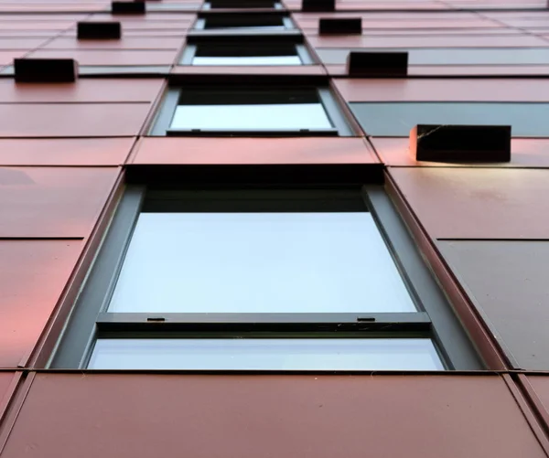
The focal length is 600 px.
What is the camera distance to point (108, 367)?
3830 millimetres

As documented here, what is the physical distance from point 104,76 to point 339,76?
396 cm

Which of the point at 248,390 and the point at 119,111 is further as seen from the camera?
the point at 119,111

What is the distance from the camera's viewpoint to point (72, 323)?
417cm

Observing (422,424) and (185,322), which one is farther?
(185,322)

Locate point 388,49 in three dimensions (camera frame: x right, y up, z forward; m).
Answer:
(2.35, 3.70, 12.37)

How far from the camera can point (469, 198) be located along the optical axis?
18.5 feet

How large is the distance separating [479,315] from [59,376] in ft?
8.63

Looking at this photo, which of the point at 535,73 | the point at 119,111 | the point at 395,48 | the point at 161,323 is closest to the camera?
the point at 161,323

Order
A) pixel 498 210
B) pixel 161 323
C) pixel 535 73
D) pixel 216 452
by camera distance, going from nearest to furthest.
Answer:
pixel 216 452, pixel 161 323, pixel 498 210, pixel 535 73

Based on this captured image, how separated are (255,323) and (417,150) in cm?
323

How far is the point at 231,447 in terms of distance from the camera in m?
2.98

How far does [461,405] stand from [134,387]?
5.92 ft

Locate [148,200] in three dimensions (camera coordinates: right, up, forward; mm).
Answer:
(-1334, 301, 6352)

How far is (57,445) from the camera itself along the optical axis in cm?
296

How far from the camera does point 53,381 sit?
340 cm

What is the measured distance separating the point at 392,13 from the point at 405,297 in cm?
1416

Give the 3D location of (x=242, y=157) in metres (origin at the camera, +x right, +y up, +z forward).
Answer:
(-0.35, 0.80, 6.73)

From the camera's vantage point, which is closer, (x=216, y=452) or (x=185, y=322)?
(x=216, y=452)

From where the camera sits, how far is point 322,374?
3430mm

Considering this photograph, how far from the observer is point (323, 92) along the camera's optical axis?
996 cm

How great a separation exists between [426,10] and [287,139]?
11735mm

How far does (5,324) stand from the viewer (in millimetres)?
3834
